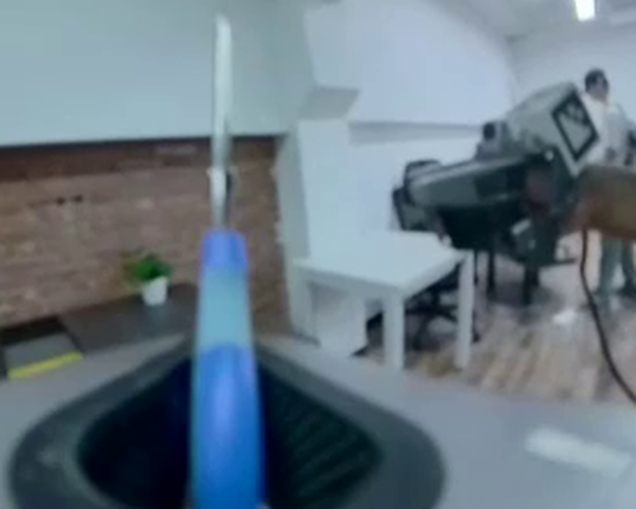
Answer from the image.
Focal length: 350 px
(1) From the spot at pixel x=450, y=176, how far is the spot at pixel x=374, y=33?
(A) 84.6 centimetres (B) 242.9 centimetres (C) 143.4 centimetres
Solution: (B) 242.9 centimetres
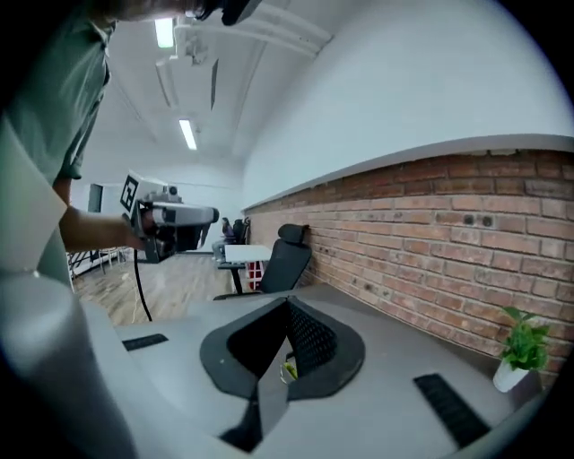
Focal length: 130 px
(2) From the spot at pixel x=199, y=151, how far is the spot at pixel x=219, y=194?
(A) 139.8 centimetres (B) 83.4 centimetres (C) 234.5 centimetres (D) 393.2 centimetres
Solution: (A) 139.8 centimetres
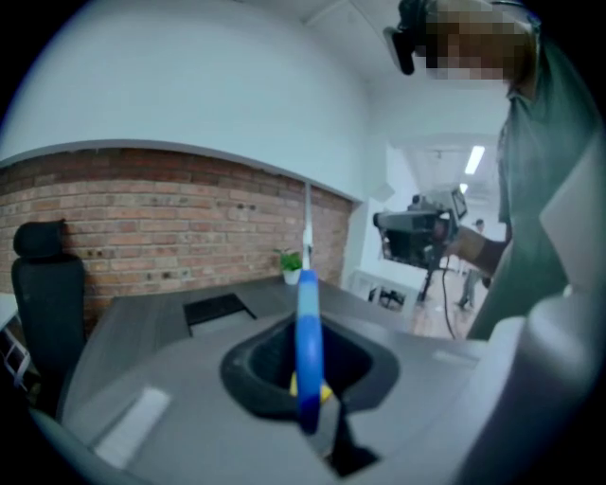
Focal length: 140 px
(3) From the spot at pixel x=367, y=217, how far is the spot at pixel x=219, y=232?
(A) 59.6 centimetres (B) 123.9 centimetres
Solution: (B) 123.9 centimetres
